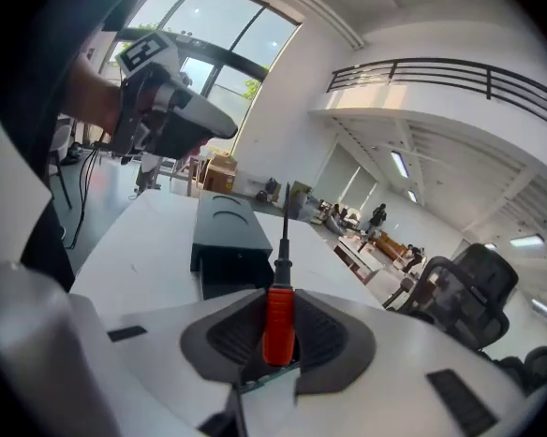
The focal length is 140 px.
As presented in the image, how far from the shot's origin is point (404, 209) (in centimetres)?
434.1

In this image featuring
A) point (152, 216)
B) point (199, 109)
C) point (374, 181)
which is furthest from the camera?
point (374, 181)

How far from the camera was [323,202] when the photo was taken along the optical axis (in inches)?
185.26

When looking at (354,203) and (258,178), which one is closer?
(258,178)

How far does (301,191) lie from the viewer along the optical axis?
3967 millimetres

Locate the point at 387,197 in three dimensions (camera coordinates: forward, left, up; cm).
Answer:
(499.8, -491.5, 90.9)

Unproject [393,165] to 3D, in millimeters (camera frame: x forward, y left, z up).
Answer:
(3246, -3592, 1629)

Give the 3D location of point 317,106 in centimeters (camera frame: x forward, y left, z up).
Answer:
(250.1, -93.4, 246.3)

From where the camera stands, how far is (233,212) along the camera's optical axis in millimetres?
367

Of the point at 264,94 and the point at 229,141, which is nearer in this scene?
the point at 264,94

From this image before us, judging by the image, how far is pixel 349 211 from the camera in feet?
17.951

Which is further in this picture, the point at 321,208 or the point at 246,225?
the point at 321,208

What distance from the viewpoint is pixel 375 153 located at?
3.475 meters

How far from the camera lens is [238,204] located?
16.64 inches

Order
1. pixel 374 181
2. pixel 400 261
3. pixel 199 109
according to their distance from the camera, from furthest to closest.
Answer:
pixel 374 181 > pixel 400 261 > pixel 199 109

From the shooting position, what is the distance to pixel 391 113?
130.2 centimetres

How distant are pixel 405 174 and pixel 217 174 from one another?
4.324 m

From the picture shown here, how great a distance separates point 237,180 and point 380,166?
15.946 feet

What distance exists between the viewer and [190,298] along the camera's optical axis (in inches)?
8.51

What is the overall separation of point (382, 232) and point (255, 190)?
5.548m

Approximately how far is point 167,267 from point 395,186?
22.594 feet

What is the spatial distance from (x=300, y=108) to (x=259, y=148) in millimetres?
1335

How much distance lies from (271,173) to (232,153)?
102.6cm
